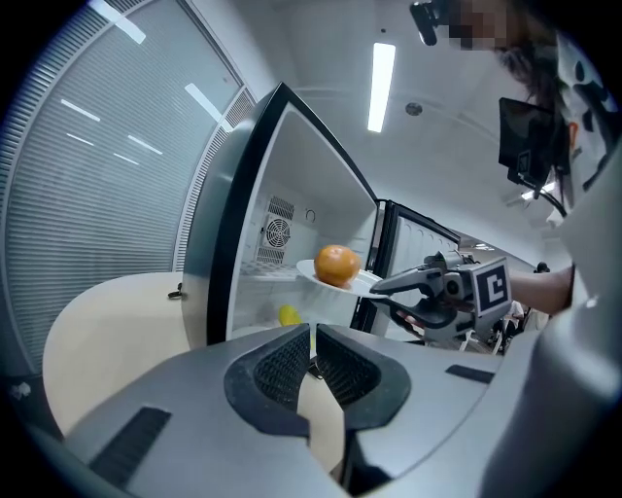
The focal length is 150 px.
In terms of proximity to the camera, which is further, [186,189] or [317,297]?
[186,189]

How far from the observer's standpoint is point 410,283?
18.1 cm

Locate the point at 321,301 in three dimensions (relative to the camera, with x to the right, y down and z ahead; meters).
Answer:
(0.032, 0.173, 0.479)

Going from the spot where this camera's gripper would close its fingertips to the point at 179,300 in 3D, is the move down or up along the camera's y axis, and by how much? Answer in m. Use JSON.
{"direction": "down", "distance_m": 0.125}

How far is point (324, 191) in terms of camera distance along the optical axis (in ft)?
1.239

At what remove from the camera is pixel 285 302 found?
46.4 centimetres

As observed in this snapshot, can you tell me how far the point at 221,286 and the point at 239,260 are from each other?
31mm

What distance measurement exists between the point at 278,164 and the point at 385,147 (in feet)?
10.656

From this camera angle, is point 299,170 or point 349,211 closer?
point 299,170

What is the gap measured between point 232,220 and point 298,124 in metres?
0.162

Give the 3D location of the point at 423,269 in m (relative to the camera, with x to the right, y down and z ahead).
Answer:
(0.169, 0.031, 0.190)

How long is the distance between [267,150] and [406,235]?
435mm

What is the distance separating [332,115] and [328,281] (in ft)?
10.684

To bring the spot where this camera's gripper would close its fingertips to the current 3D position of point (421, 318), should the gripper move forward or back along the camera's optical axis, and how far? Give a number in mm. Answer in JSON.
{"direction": "forward", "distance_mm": 39}

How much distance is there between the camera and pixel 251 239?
34.8 centimetres

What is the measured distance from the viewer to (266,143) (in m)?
0.133

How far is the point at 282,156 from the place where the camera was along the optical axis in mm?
242

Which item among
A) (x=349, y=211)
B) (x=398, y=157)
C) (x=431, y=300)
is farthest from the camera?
(x=398, y=157)

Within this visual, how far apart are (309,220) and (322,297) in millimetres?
264

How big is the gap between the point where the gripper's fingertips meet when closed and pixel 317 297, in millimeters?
395

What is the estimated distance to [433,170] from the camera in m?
2.169

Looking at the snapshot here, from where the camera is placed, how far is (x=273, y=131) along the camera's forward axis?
0.135m

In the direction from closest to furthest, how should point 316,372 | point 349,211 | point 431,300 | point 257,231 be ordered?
point 431,300, point 316,372, point 257,231, point 349,211

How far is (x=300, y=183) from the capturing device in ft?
1.160

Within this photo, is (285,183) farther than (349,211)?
No

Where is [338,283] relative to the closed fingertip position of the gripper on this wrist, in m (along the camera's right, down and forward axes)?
(0.031, -0.005, 0.095)

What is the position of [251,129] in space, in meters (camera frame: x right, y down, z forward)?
(-0.064, -0.127, 0.123)
